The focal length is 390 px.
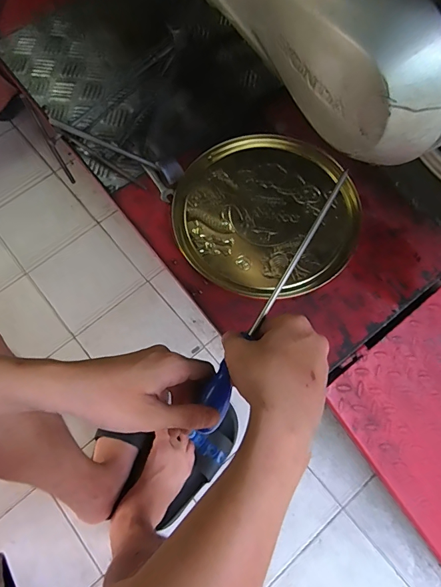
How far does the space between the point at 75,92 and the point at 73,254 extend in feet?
1.211

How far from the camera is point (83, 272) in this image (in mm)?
893

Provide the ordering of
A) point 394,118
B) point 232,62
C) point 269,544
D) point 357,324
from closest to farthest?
point 269,544, point 394,118, point 357,324, point 232,62

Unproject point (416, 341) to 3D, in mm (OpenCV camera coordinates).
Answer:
(335, 82, 666)

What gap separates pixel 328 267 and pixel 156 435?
0.420 meters

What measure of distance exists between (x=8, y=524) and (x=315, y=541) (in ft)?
1.837

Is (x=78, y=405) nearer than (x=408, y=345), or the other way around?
(x=78, y=405)

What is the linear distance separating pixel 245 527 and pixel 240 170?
484 millimetres

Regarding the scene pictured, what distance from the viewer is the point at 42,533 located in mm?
730

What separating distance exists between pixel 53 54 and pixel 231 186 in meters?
0.423

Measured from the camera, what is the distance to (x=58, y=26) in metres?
0.710

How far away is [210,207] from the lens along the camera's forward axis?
56.4 centimetres

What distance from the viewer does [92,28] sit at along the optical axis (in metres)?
0.697

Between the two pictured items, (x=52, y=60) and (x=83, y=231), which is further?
(x=83, y=231)

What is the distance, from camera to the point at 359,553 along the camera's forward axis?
27.23 inches

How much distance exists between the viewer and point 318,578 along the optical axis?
0.675 metres

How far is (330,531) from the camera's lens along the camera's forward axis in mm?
702

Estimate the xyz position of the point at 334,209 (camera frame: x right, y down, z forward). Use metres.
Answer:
(0.164, -0.121, 0.556)

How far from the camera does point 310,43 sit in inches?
11.27

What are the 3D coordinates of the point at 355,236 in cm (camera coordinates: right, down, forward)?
(18.0, -7.6, 51.9)

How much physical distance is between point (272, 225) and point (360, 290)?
14.9cm

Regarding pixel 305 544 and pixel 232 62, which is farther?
pixel 305 544

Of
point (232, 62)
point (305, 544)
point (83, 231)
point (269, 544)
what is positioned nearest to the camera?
point (269, 544)
